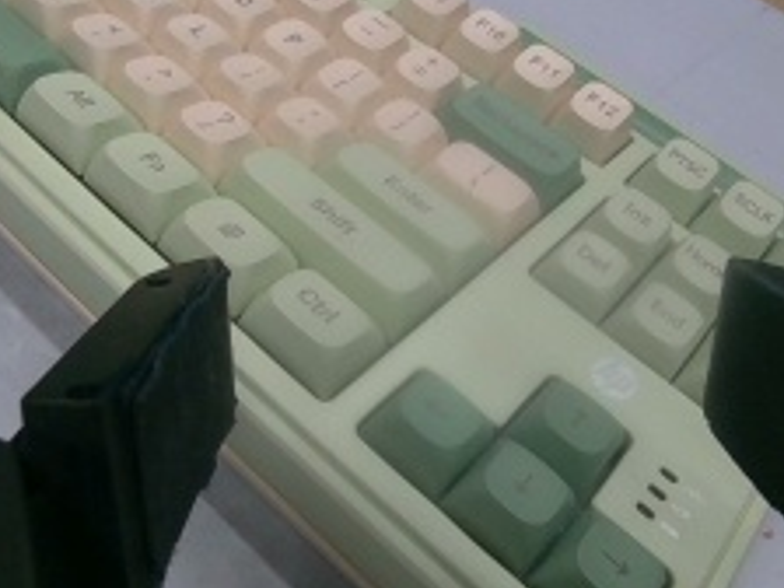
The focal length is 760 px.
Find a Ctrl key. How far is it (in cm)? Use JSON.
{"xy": [306, 323], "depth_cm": 13.7}
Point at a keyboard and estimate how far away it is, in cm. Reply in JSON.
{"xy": [152, 43], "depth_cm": 18.2}
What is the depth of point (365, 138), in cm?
18.0
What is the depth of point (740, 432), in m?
0.095
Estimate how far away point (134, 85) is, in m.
0.165
